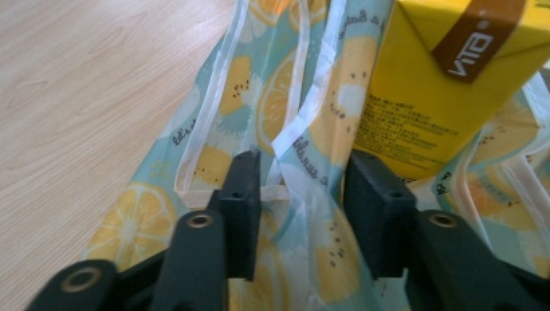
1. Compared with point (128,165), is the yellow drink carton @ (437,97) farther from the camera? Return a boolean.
False
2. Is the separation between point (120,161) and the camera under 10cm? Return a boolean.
False
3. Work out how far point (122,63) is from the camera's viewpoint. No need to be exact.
About 23cm.
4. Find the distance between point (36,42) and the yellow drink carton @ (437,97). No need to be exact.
About 31cm.
